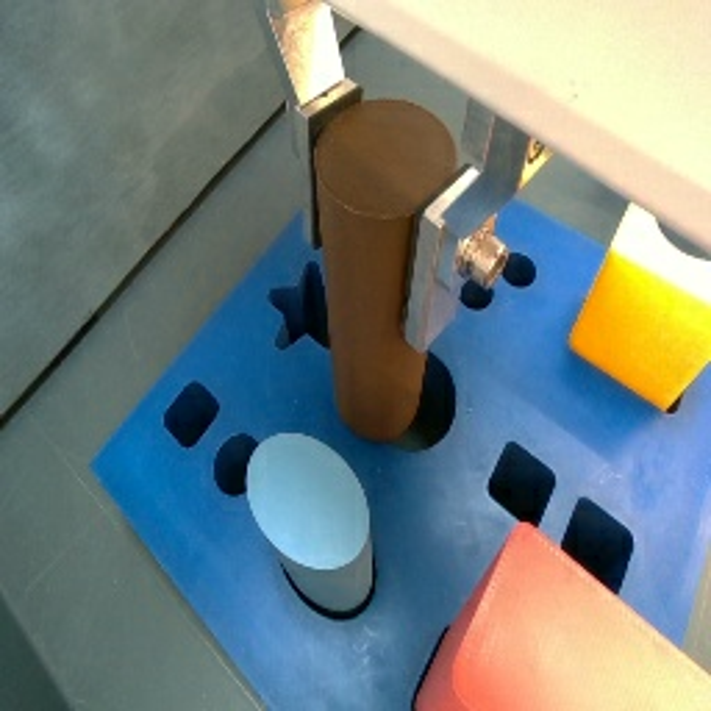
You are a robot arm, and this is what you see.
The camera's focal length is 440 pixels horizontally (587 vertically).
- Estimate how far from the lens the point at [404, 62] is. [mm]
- 406 mm.
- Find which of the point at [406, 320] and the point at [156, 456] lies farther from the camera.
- The point at [156, 456].
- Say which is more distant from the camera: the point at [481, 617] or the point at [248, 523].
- The point at [248, 523].
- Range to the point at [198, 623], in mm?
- 216 mm.
